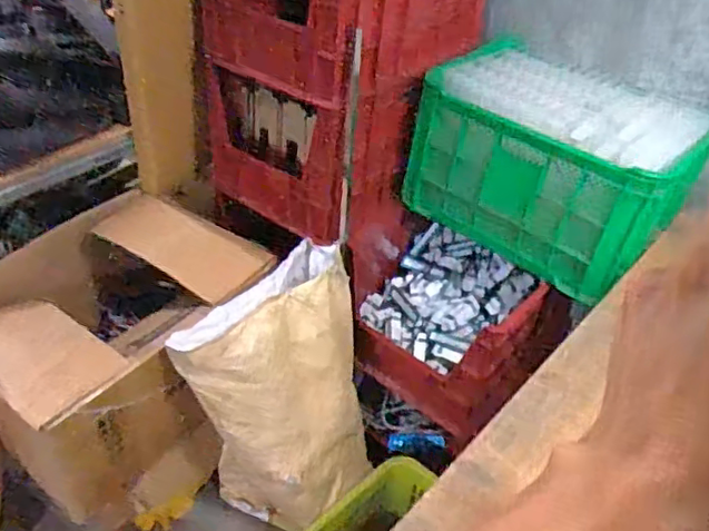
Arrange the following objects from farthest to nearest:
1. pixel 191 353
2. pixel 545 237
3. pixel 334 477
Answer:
pixel 334 477
pixel 545 237
pixel 191 353

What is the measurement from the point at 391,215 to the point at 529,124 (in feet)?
1.282

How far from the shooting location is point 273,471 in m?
1.386

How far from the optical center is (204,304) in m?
1.361

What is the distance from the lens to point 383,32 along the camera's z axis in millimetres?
1260

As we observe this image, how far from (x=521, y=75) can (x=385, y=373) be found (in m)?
0.746

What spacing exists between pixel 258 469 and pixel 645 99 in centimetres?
108.2

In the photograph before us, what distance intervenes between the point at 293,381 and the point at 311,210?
0.366 meters

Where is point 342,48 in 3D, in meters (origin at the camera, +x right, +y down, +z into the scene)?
(-0.024, -0.396, 1.211)

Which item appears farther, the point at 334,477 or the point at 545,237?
the point at 334,477

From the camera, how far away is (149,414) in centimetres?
135.7

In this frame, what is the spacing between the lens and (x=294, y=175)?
146.0 cm

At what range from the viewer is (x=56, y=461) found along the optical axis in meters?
1.294

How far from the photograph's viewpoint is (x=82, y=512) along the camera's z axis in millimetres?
1347

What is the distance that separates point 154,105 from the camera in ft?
4.682

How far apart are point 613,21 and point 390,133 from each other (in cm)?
50.2

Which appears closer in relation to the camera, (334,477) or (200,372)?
(200,372)

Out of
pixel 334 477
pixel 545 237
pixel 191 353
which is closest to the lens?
pixel 191 353

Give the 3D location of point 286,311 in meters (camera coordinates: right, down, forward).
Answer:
(-0.136, 0.091, 1.313)

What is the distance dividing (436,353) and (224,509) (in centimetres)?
65.6

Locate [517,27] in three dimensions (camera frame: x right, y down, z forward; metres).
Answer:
(0.360, -0.533, 1.523)

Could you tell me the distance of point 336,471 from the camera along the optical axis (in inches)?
58.30

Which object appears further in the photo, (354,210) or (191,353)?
(354,210)
